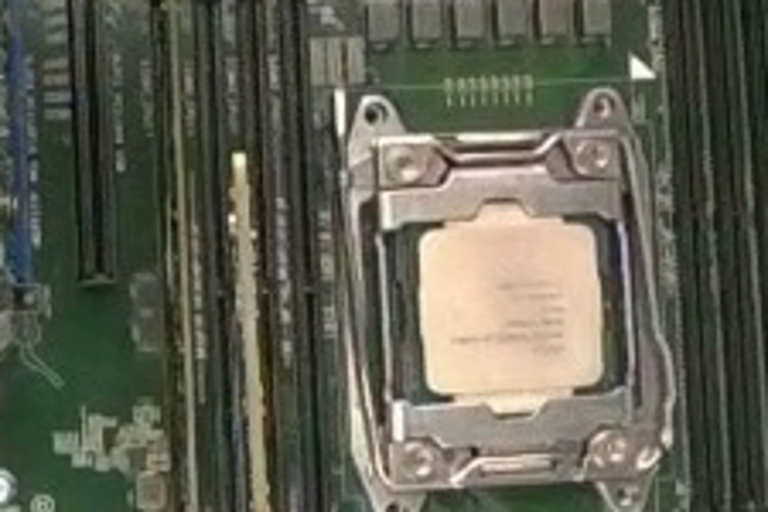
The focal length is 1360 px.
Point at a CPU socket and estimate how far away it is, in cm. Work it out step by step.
Pixel: (510, 360)
Endpoints: (493, 136), (517, 487)
Size in pixels = sqrt((517 - 493)**2 + (487 - 136)**2) = 352 px
Physical size ~ 8.3 cm
Depth = focal length * physical size / size in pixels = 1360 * 8.3 / 352 = 32.1 cm
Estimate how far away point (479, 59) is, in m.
0.326
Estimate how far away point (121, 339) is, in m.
0.317
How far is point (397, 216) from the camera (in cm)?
31.7
